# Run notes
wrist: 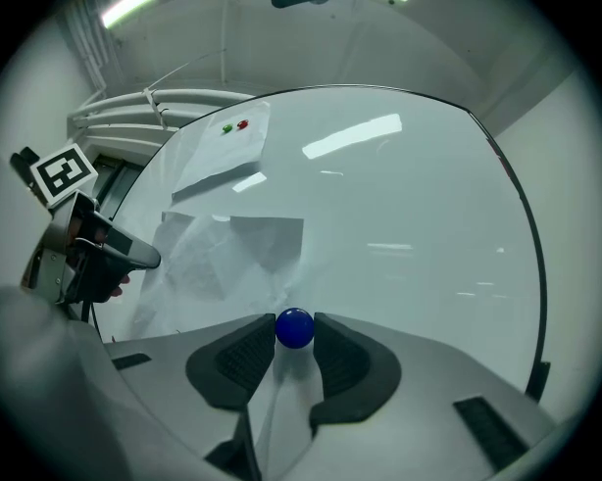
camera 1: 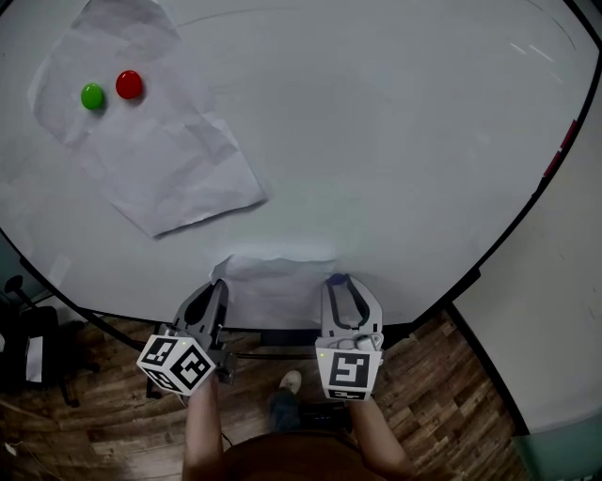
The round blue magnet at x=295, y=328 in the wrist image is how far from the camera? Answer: 9.8 centimeters
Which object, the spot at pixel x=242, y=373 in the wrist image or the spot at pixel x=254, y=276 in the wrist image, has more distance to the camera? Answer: the spot at pixel x=254, y=276 in the wrist image
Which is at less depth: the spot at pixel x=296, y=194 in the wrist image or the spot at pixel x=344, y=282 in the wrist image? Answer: the spot at pixel x=344, y=282 in the wrist image
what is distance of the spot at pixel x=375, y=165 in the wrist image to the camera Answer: 16.1 centimeters
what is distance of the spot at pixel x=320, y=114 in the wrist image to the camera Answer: 23.8 centimeters
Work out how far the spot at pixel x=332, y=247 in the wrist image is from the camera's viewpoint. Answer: 13.1 centimeters
